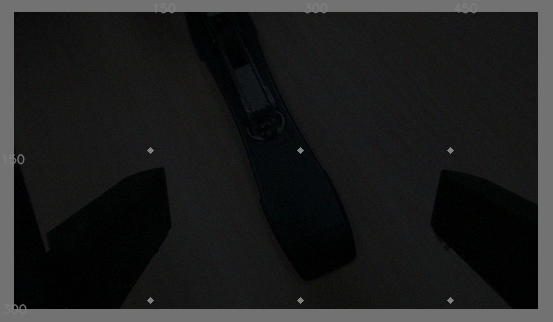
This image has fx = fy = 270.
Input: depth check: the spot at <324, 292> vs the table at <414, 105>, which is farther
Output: The table at <414, 105>
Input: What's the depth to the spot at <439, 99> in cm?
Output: 20.5 centimetres
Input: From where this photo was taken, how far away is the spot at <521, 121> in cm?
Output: 19.5 centimetres
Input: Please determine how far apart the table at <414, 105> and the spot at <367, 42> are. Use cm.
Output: 6.7 centimetres
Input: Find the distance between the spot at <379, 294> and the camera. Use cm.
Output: 17.3 centimetres
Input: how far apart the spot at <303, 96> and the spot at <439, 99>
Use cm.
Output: 10.4 centimetres
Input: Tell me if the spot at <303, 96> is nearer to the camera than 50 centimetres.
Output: Yes
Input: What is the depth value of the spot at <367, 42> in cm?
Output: 22.3 centimetres
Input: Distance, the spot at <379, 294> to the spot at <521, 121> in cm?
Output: 16.3 centimetres
